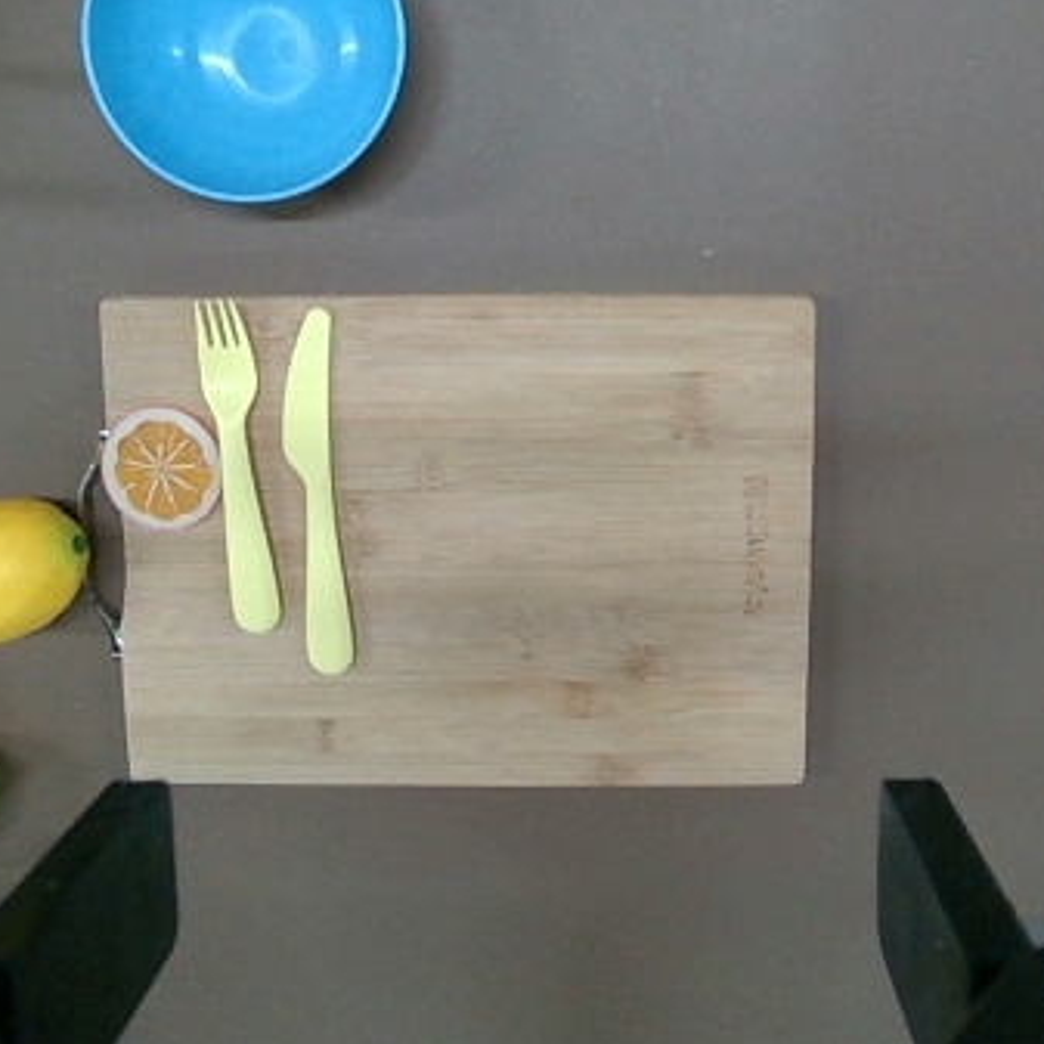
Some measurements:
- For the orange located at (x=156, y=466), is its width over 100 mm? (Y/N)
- N.
